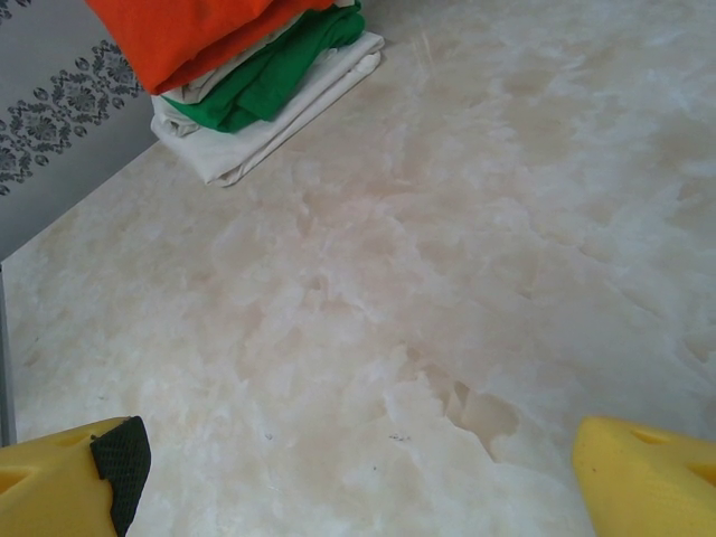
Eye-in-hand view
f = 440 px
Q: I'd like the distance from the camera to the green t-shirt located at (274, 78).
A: From the viewpoint of this photo, the green t-shirt located at (274, 78) is 17.3in away.
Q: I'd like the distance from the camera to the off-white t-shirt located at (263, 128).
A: From the viewpoint of this photo, the off-white t-shirt located at (263, 128) is 17.3in away.
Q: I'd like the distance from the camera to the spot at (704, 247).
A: From the viewpoint of this photo, the spot at (704, 247) is 9.4in away.
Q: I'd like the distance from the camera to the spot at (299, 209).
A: From the viewpoint of this photo, the spot at (299, 209) is 14.9in away.
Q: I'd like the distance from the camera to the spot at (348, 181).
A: From the viewpoint of this photo, the spot at (348, 181) is 14.8in away.
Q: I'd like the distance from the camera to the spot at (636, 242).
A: From the viewpoint of this photo, the spot at (636, 242) is 10.0in away.
